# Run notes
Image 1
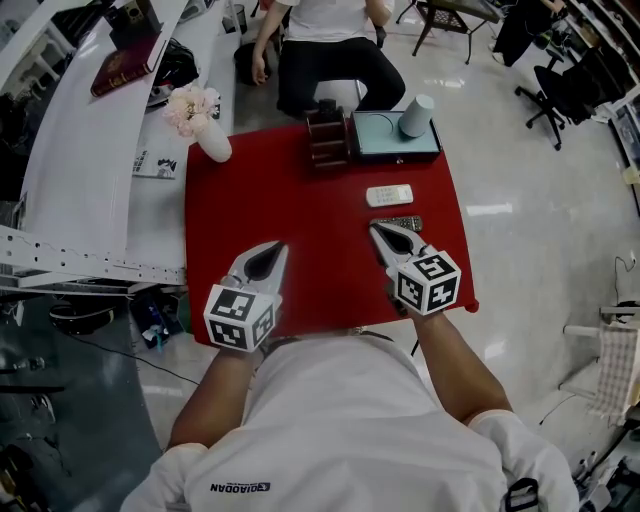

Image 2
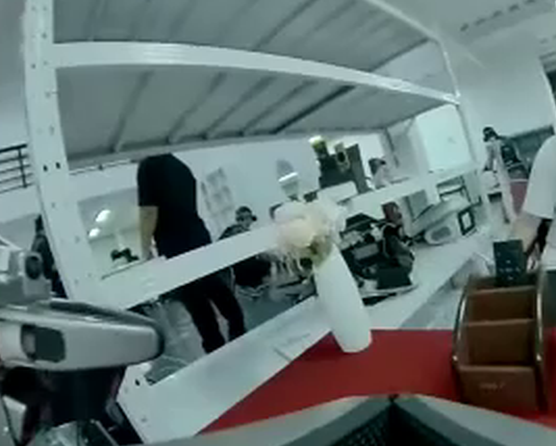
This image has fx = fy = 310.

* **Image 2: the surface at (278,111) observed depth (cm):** 127.4
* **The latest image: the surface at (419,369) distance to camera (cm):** 40.7
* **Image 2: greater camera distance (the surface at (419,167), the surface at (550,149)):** surface at (419,167)
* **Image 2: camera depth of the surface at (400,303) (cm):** 98.2
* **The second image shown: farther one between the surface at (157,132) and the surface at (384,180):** surface at (384,180)
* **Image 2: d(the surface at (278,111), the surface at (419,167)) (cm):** 119.8
